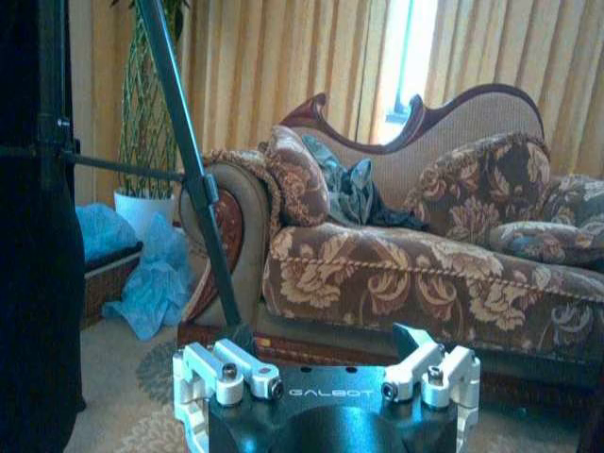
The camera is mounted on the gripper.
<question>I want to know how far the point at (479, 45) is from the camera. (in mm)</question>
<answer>About 2390 millimetres from the camera.</answer>
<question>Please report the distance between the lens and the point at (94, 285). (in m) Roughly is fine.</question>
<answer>I'd say 1.25 metres.</answer>
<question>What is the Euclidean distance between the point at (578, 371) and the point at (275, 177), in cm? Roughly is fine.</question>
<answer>Roughly 120 centimetres.</answer>
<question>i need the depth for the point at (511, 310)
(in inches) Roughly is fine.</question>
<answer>It's about 39 inches away.</answer>
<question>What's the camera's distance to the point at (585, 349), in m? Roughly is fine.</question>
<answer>I'd say 0.99 metres.</answer>
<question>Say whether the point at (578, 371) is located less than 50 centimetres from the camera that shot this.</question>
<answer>no</answer>
